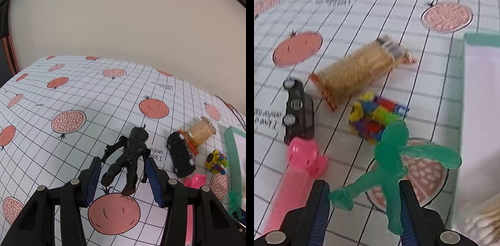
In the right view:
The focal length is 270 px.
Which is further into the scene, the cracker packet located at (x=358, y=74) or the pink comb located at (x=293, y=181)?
The cracker packet
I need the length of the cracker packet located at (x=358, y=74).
About 3.7 in
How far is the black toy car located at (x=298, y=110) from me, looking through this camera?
About 9.2 in
